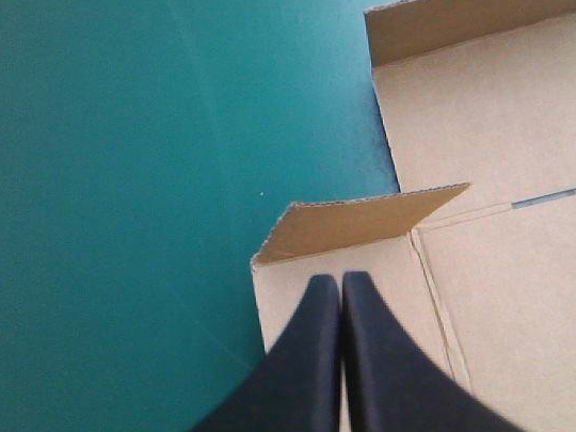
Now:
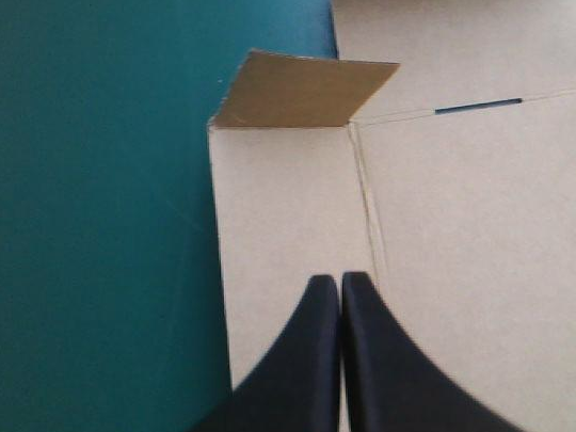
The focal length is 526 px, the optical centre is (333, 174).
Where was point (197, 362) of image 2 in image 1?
out of view
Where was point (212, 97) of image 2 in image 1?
[256, 212]
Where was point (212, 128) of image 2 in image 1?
[256, 266]
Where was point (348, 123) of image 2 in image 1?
[409, 230]
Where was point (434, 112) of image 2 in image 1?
[511, 206]
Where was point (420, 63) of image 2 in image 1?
[488, 150]
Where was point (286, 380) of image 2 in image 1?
on the gripper
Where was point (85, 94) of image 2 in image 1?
[123, 221]
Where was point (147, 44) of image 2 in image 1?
[182, 160]
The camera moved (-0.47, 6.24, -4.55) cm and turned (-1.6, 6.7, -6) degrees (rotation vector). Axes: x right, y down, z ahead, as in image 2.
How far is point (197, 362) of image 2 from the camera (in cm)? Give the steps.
Same point in image 1: out of view, so can't triangulate
Depth by eye ≈ 34.7 cm
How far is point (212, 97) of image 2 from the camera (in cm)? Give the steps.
Same point in image 1: (256, 212)
Lens distortion: small
Without the rotation = (256, 212) rotated by (1.6, -6.7, 6) degrees = (189, 186)
Shift in y = 186 - 97 = 89 px
Pixels from centre = 186 - 174 = 12 px
Depth = (focal length * move down - pixels from centre * move ahead) / shift = (526 * 6.24 - 12 * (-4.55)) / 89 = (3282.24 - (-54.6)) / 89 = 3336.84 / 89 = 37.5 cm
